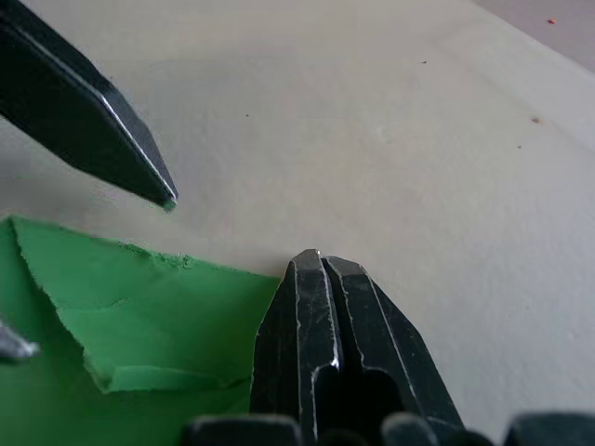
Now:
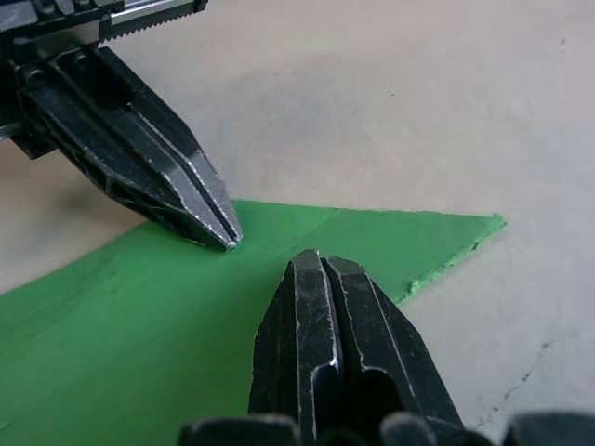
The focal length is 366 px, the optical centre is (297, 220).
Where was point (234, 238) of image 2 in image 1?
moved
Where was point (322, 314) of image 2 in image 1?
on the gripper
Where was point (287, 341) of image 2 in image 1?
on the gripper
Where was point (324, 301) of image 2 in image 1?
on the gripper
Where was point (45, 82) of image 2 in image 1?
out of view
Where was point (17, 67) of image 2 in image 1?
out of view
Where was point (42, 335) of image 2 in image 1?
out of view
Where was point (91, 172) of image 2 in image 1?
moved
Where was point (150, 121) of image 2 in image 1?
moved
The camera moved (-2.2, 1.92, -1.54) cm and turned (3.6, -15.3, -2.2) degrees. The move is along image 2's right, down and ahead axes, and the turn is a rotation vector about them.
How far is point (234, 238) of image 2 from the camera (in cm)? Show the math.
In image 1: it moved, so can't triangulate
Depth ~ 11.4 cm
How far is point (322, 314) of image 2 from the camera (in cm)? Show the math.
In image 1: it moves with the camera, so can't triangulate
Depth ~ 6.7 cm
